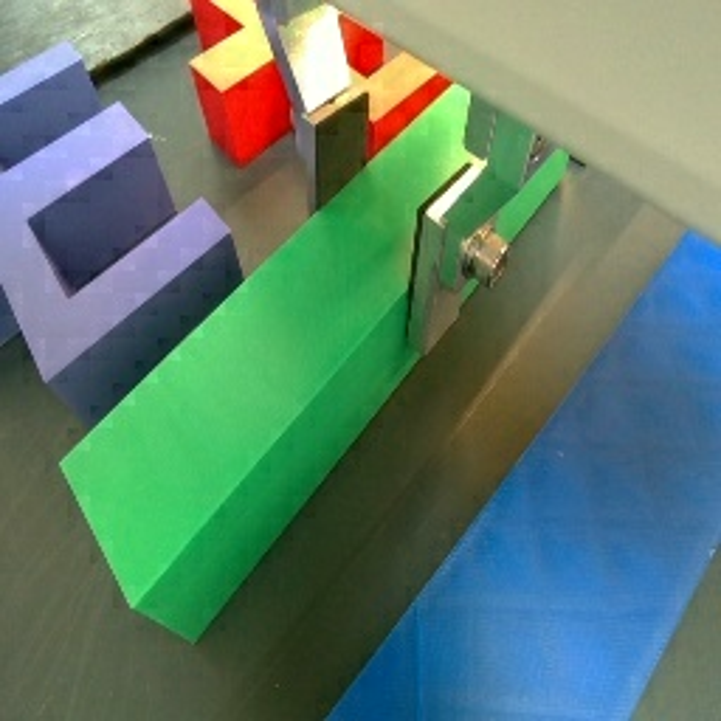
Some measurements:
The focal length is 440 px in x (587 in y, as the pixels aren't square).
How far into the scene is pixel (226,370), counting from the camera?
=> 11.4 centimetres
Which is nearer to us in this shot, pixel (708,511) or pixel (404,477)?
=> pixel (708,511)
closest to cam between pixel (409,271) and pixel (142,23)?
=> pixel (409,271)
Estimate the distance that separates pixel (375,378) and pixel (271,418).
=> 3.8 centimetres
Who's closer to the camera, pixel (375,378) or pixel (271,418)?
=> pixel (271,418)
